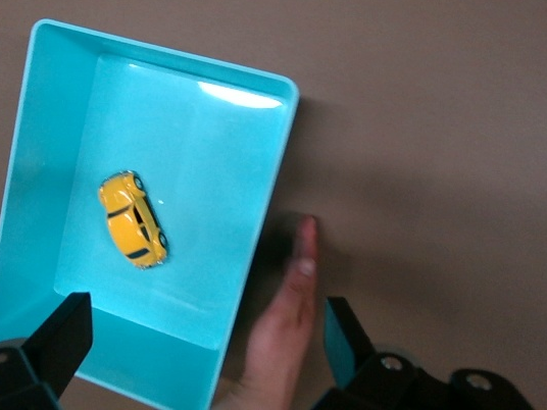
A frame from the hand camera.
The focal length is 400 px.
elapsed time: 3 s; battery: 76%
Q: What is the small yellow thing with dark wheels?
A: a toy car
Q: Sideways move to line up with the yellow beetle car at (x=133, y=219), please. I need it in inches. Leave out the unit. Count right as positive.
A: -3.8
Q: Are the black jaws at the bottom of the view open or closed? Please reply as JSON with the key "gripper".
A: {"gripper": "open"}
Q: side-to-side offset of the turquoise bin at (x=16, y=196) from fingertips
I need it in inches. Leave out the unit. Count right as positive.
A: -8.0
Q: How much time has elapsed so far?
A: 3 s
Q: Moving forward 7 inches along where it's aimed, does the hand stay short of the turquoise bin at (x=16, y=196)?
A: yes
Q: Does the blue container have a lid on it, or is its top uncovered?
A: Its top is uncovered, with no lid on it.
